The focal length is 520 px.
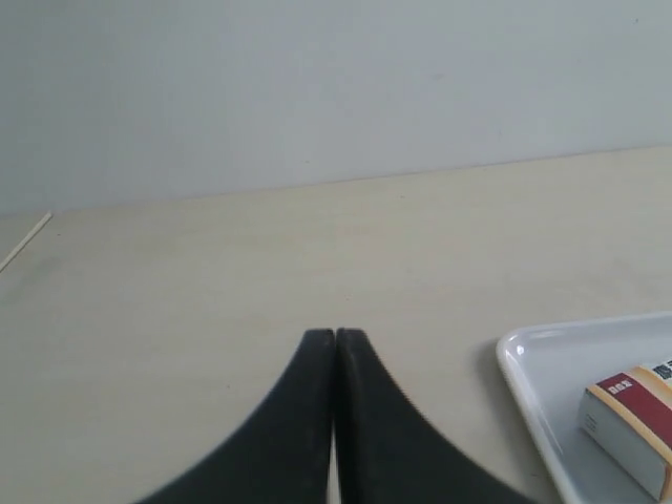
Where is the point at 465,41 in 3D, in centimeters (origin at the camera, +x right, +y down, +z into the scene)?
(15.9, -22.6, 62.9)

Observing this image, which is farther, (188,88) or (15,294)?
(188,88)

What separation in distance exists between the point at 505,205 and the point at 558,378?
0.905 feet

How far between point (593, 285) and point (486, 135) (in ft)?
0.98

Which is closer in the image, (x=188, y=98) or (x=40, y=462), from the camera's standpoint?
(x=40, y=462)

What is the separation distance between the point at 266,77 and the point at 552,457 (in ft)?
1.65

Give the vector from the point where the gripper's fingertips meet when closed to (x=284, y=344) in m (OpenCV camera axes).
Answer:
(-0.043, 0.063, 0.304)

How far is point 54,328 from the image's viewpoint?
479 mm

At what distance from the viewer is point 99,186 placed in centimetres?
68.9

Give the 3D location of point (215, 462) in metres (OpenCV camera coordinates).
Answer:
(-0.015, 0.030, 0.067)

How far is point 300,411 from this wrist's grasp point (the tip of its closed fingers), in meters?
0.04

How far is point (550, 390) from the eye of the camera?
355 mm

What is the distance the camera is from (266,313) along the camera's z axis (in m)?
0.46

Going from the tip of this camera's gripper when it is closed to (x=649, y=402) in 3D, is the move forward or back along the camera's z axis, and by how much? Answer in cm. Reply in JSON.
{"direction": "forward", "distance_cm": 17.0}

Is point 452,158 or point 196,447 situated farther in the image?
point 452,158

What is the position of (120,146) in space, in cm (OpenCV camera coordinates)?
(-27.2, -10.5, 66.2)

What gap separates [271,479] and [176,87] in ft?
2.06

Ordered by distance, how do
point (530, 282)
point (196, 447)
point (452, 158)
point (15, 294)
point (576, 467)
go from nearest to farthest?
point (576, 467), point (196, 447), point (530, 282), point (15, 294), point (452, 158)

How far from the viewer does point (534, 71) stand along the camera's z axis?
0.66 metres

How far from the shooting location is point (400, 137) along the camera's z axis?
0.69 meters

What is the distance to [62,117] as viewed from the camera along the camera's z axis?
2.089ft

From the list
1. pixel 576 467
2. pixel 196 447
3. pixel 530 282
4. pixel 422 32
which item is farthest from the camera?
pixel 422 32

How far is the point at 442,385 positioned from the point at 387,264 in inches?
6.56

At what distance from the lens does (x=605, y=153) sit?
71.0cm

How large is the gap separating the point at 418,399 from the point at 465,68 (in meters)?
0.44

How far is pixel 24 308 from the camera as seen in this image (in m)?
0.51

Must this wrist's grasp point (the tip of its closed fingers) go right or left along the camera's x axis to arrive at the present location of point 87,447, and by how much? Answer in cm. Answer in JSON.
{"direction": "left", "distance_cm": 16.9}
